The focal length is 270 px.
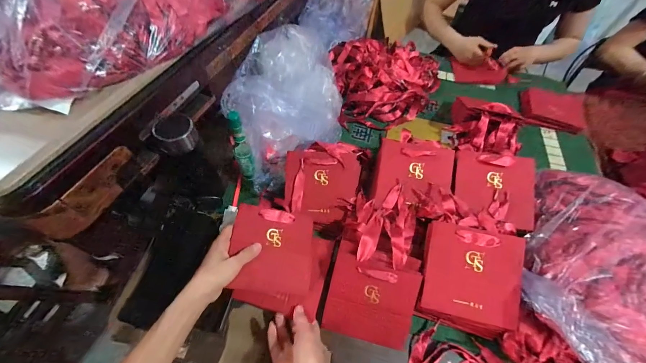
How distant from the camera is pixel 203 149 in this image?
562 millimetres

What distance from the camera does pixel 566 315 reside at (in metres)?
0.360

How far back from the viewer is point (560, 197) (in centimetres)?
50.3

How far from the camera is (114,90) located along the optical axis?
36.3 centimetres

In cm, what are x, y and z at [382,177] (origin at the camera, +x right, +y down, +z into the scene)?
(11.7, -0.9, 53.5)

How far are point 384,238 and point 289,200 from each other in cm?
19.3

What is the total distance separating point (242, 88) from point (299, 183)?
0.213 meters

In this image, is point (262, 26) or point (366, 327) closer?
point (366, 327)

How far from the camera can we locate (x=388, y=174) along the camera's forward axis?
1.752ft

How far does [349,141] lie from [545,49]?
0.709m

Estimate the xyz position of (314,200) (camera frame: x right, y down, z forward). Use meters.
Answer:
(-0.016, 0.037, 0.539)

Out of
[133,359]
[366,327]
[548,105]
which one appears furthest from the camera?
[548,105]

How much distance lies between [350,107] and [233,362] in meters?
0.610

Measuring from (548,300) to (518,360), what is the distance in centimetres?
11.1

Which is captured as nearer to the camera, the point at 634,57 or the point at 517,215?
the point at 517,215

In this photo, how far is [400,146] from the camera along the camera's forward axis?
53.5cm

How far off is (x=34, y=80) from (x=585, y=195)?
80.8cm

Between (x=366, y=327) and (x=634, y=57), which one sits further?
(x=634, y=57)

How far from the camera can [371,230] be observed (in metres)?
0.464

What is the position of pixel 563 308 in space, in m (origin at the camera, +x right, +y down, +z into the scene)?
(0.323, 0.171, 0.368)

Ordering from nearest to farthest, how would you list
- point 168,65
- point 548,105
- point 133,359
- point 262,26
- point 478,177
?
point 133,359 < point 168,65 < point 478,177 < point 262,26 < point 548,105

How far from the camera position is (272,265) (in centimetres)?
46.4

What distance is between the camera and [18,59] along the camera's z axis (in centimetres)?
28.2
